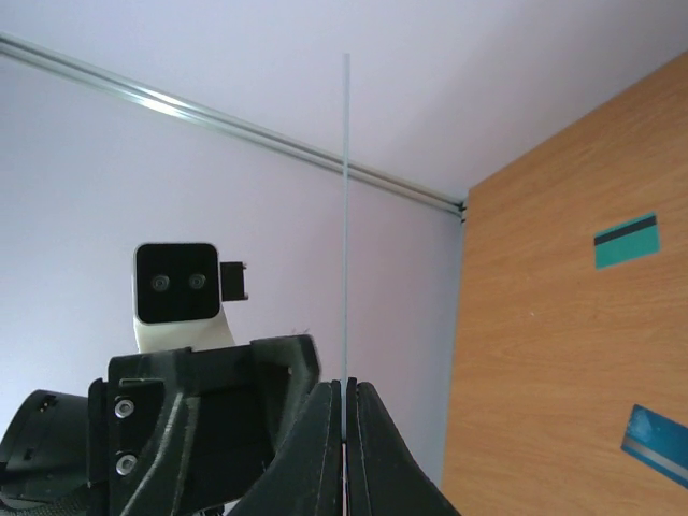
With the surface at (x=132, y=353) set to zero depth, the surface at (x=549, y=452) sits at -13.3 centimetres.
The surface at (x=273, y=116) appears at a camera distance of 80.0 centimetres.
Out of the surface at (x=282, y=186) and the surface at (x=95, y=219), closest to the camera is the surface at (x=95, y=219).
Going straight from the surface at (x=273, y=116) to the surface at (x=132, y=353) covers 48.5 centimetres.
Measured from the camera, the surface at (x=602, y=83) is 59.6 centimetres away.
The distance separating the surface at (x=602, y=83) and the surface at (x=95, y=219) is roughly 81.7 centimetres.
